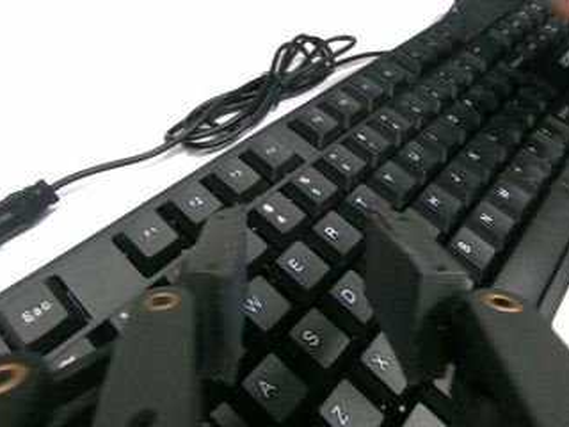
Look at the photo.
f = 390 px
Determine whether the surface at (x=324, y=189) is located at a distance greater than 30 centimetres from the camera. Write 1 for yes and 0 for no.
0
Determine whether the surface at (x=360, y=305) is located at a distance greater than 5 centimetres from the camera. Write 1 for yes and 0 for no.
1
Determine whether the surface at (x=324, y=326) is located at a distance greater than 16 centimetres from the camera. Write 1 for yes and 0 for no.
0
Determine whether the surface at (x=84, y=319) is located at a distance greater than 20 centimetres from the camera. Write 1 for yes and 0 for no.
0
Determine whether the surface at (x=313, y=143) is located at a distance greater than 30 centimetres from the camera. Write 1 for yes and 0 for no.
0
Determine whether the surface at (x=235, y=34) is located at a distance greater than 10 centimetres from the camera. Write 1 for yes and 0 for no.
1
